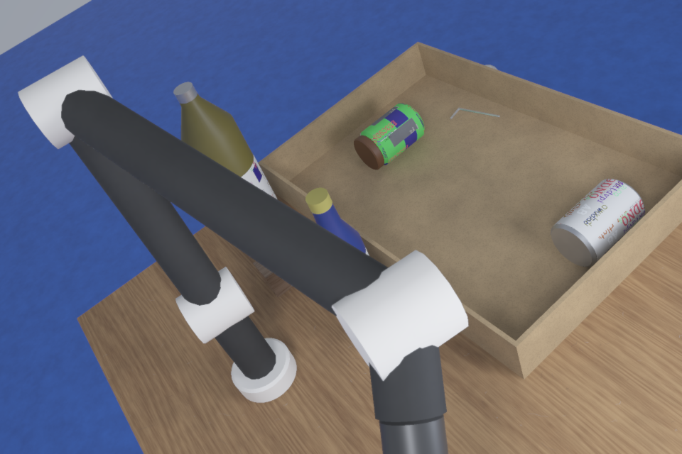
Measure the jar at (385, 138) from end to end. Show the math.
Real size ≈ 12.6 cm
Edges: (361, 158), (417, 113)
Apparent size = √((417 - 361)² + (158 - 113)²) = 72 px
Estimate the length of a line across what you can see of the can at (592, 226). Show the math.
Real size ≈ 12.5 cm
Edges: (563, 255), (632, 188)
Apparent size = √((632 - 563)² + (255 - 188)²) = 96 px
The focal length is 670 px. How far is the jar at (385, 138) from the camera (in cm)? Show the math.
Distance from the camera = focal length × real size / apparent size = 670 × 12.6 / 72 = 117.2 cm
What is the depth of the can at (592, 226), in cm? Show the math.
Distance from the camera = focal length × real size / apparent size = 670 × 12.5 / 96 = 87.2 cm
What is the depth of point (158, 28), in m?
4.196
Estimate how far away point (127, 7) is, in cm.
460.7
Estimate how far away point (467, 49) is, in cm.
297.9
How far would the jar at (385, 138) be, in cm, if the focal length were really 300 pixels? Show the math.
Distance from the camera = focal length × real size / apparent size = 300 × 12.6 / 72 = 52.5 cm
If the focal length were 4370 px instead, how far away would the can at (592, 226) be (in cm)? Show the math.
Distance from the camera = focal length × real size / apparent size = 4370 × 12.5 / 96 = 569.0 cm
